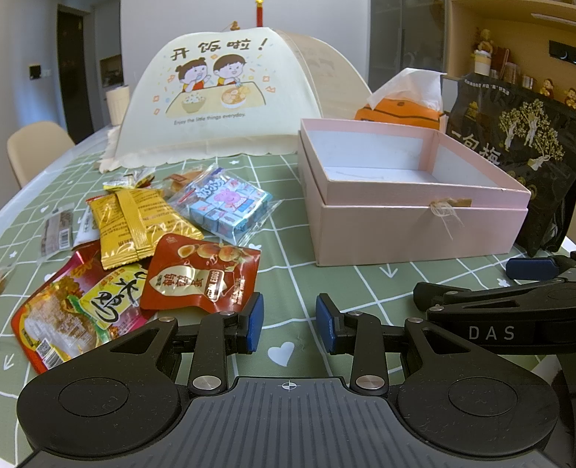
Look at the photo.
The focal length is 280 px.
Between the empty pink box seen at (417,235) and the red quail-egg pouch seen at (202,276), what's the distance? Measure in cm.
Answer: Approximately 15.3 centimeters
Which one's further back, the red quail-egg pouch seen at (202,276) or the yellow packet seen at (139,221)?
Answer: The yellow packet
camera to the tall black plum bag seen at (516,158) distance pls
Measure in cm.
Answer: Approximately 22.2 centimeters
